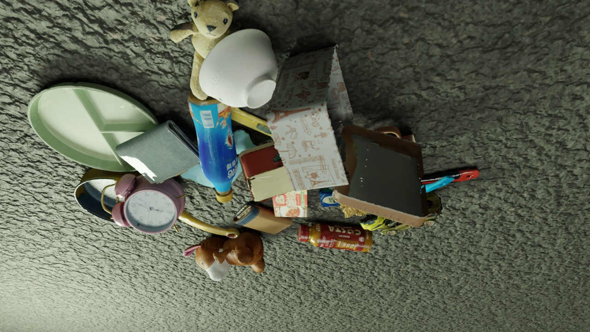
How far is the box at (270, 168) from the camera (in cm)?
73.8
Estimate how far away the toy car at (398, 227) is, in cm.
90.8
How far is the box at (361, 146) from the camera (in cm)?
60.2
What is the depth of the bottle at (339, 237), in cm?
102.1
